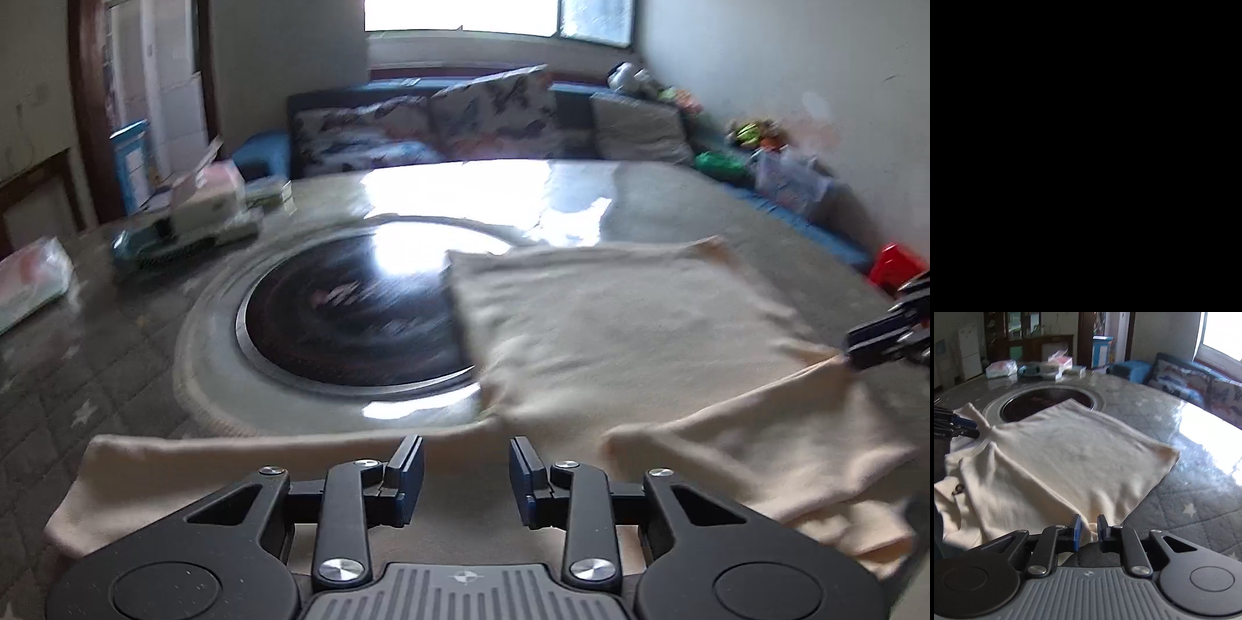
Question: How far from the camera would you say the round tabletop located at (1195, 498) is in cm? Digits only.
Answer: 21.3

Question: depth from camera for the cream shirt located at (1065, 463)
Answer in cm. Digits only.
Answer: 24.7

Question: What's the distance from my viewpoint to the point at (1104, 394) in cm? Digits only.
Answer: 46.0

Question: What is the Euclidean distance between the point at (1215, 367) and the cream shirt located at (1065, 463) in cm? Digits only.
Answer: 234.0

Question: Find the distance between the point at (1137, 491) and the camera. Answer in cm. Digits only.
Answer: 21.0

